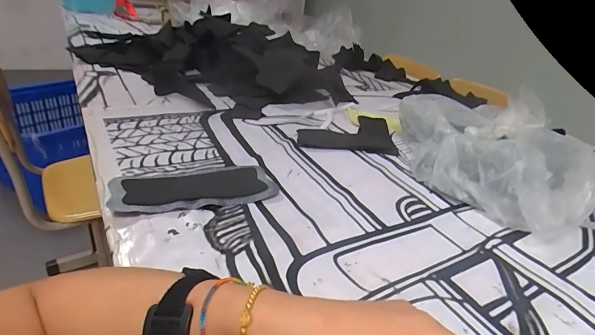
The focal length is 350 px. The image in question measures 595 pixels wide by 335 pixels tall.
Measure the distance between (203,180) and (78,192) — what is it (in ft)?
2.913

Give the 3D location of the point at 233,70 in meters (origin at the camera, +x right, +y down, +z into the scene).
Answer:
(-0.173, -0.260, 0.947)

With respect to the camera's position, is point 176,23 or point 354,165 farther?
point 176,23

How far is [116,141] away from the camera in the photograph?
66.6cm

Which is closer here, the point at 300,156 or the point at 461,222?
the point at 461,222

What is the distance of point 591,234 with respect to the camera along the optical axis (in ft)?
1.783

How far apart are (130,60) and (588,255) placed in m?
1.285

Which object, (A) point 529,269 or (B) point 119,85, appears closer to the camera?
(A) point 529,269

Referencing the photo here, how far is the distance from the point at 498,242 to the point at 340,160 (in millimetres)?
295

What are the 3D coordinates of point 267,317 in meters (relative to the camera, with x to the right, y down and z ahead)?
(-0.018, 0.088, 0.207)

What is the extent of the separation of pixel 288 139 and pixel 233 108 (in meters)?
0.243

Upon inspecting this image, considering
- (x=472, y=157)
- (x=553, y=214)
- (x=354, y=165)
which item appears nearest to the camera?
(x=553, y=214)

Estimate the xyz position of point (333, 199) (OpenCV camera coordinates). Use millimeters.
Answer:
(58, 51, 558)

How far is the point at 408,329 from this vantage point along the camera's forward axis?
0.191 m

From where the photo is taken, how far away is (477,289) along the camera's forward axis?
423mm

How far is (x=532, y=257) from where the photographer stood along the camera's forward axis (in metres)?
0.490

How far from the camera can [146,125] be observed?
74.7 cm

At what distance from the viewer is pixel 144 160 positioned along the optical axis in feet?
1.952

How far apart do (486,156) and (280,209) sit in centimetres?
34.1

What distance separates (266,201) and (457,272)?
27.6cm

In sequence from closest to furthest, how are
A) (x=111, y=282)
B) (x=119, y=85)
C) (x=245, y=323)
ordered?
(x=245, y=323) → (x=111, y=282) → (x=119, y=85)

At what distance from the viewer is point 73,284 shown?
28.6 cm

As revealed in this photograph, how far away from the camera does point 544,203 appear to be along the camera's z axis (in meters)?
0.509
